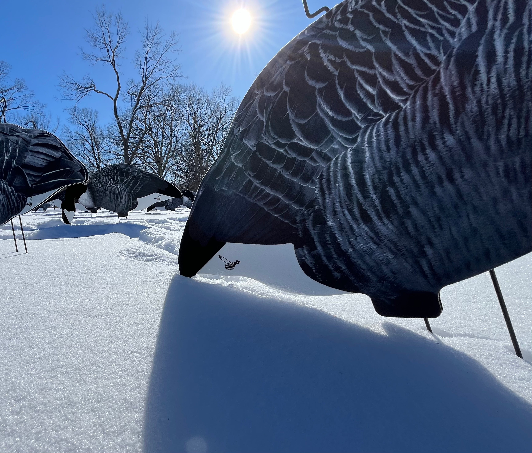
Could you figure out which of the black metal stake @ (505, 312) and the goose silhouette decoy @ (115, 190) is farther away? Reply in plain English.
Of the black metal stake @ (505, 312) and the goose silhouette decoy @ (115, 190), the camera is farther from the goose silhouette decoy.
